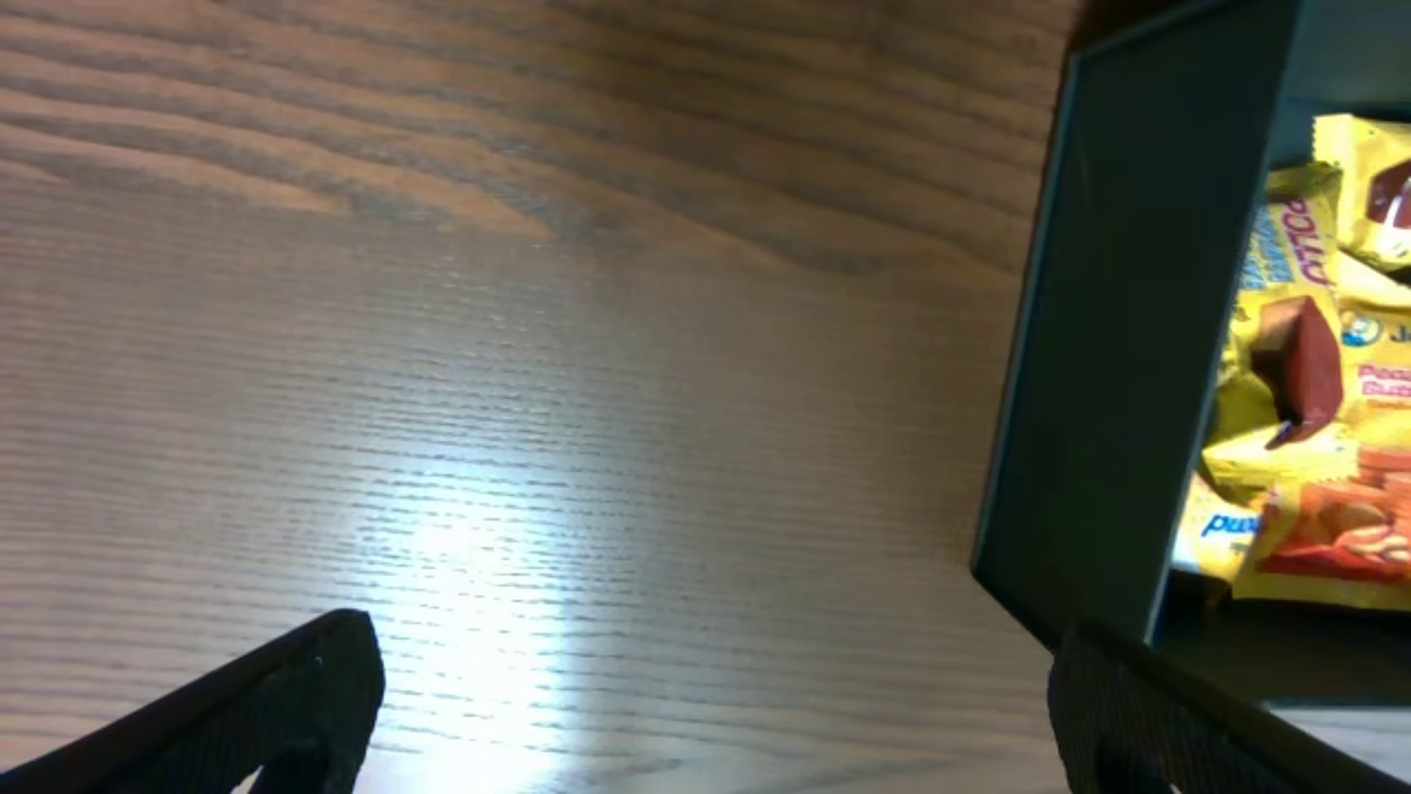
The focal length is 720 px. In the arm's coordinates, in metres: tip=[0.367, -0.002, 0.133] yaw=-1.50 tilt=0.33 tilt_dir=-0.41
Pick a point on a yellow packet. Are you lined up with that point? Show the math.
Yellow packet: pixel (1359, 144)
Spot straight below the gripper: (640, 428)
Gap right in the picture ≈ 0.244 m
Gap up in the picture ≈ 0.098 m
Picture right, in the arm's axes = (cos(yaw), sin(yaw)) = (cos(-1.50), sin(-1.50)) = (0.071, -0.997)
Picture up, in the arm's axes = (-sin(yaw), cos(yaw)) = (0.997, 0.071)
Move = gap right × picture right + gap up × picture up = 0.244 × (0.071, -0.997) + 0.098 × (0.997, 0.071) = (0.115, -0.236) m
Target = tip + move = (0.367, -0.002) + (0.115, -0.236) = (0.482, -0.238) m
Distance to move = √(0.115² + (-0.236)²) = 0.263 m
Lined up (within 0.02 m)? 0.263 ≥ 0.02, so no
